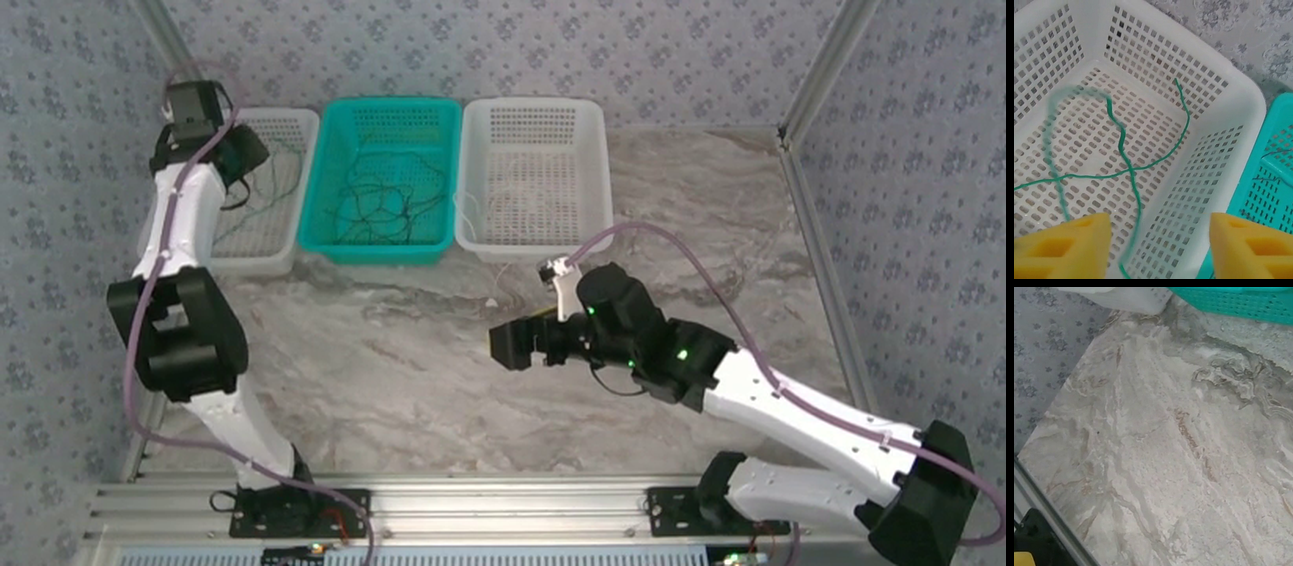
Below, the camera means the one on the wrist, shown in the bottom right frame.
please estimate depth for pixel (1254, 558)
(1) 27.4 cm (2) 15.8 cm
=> (1)
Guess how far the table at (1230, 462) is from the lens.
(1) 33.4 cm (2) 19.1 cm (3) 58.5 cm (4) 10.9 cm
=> (1)
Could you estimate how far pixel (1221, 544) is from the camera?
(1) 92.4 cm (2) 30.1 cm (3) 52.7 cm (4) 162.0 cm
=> (2)
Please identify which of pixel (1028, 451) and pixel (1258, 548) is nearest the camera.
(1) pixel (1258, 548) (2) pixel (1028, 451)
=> (1)
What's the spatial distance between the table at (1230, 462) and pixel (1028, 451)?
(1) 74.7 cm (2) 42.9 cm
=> (2)
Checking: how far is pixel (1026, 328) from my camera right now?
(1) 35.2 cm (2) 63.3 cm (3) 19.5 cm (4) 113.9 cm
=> (2)
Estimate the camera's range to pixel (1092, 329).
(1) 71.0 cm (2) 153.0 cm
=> (1)
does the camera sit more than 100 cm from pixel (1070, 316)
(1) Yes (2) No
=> (2)
